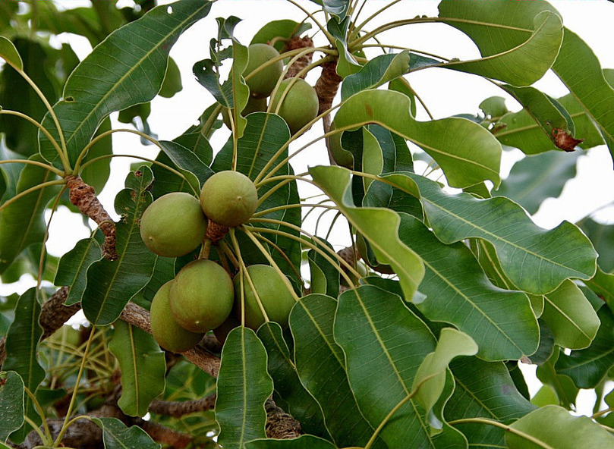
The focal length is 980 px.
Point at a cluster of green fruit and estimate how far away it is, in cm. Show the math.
Pixel: (206, 277)
Edge pixels: (206, 181), (221, 339)
Apparent size = sqrt((221 - 206)**2 + (339 - 181)**2) = 159 px
Actual size ~ 9.7 cm
Distance from the camera = focal length * actual size / apparent size = 980 * 9.7 / 159 = 59.8 cm
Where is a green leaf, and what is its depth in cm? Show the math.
Pixel: (505, 233)
Edge pixels: (384, 177), (592, 274)
Apparent size = sqrt((592 - 384)**2 + (274 - 177)**2) = 230 px
Actual size ~ 13.3 cm
Distance from the camera = focal length * actual size / apparent size = 980 * 13.3 / 230 = 56.7 cm
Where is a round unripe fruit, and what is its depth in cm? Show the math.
Pixel: (201, 296)
Edge pixels: (193, 331), (209, 260)
Apparent size = sqrt((209 - 193)**2 + (331 - 260)**2) = 73 px
Actual size ~ 4.4 cm
Distance from the camera = focal length * actual size / apparent size = 980 * 4.4 / 73 = 59.1 cm
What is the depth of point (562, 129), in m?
0.682
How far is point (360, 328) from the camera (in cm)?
56.7
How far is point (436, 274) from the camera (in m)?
0.572
